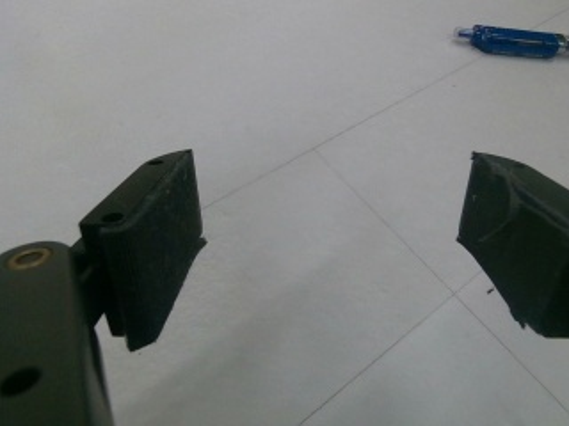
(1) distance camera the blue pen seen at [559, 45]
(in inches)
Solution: Approximately 8.7 in.
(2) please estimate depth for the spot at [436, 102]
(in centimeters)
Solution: Approximately 20.6 cm.
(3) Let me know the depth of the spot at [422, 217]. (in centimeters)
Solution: Approximately 16.7 cm.
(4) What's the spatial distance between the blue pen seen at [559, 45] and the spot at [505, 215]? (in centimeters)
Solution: Approximately 20.1 cm.
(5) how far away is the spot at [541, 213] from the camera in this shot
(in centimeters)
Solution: Approximately 7.6 cm.
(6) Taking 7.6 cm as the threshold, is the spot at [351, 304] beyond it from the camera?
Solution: Yes.
